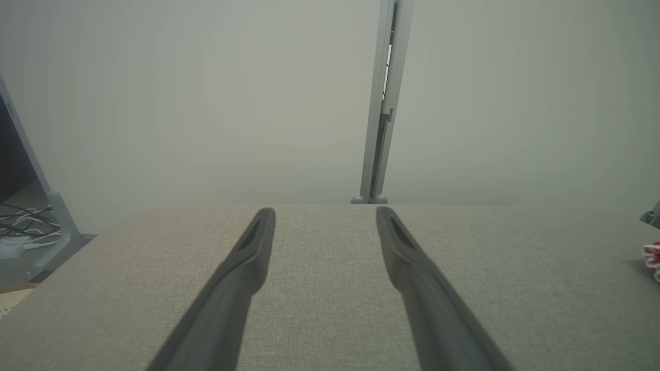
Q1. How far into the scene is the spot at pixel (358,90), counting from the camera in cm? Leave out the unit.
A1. 64.3

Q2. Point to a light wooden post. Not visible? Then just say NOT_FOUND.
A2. NOT_FOUND

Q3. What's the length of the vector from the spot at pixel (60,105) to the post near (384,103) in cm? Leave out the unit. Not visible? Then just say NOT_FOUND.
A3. 83.5

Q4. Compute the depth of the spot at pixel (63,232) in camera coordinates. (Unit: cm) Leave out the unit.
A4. 77.1

